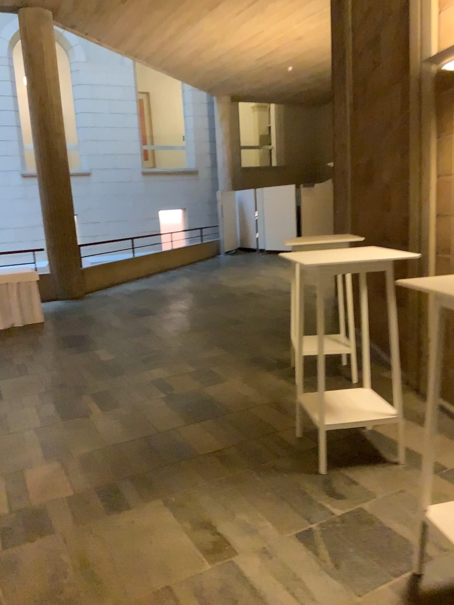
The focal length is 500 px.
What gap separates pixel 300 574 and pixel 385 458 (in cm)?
104

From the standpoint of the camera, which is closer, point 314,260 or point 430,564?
point 430,564

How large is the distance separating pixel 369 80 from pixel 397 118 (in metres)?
0.65

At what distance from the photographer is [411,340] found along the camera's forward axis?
3973 mm

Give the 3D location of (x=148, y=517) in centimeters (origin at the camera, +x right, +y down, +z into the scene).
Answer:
(-37, 107, 244)

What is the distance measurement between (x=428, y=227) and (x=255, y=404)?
1.77 meters

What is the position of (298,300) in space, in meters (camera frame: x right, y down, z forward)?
(0.44, 0.03, 3.06)

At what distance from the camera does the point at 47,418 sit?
3.72 m

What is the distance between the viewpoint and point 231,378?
14.1 ft

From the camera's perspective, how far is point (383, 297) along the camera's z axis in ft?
16.2

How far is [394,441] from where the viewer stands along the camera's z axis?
2.92m

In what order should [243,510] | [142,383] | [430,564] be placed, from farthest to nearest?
[142,383] → [243,510] → [430,564]

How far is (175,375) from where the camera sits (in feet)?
14.6

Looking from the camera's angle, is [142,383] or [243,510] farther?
[142,383]

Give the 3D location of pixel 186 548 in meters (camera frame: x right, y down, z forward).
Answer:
(-0.17, 1.10, 2.20)

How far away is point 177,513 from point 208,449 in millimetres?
658

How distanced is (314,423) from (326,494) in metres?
0.39

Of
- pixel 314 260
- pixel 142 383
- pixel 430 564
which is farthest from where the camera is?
pixel 142 383

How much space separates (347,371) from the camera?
164 inches

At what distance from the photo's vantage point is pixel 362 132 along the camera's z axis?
4.83 m

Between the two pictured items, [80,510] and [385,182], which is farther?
[385,182]

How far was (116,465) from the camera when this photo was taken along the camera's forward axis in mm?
2959

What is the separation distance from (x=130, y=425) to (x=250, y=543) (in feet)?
5.01
